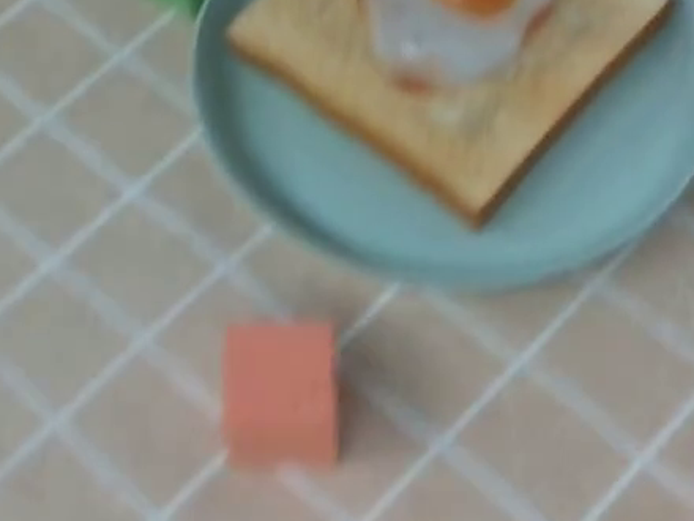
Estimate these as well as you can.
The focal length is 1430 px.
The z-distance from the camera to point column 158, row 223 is 0.50 meters.
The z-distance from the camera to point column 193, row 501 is 0.45 meters.
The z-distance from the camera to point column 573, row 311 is 0.48 meters.
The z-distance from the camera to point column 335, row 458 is 0.45 meters.
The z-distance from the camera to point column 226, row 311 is 0.49 meters.
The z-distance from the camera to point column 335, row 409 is 0.43 meters.
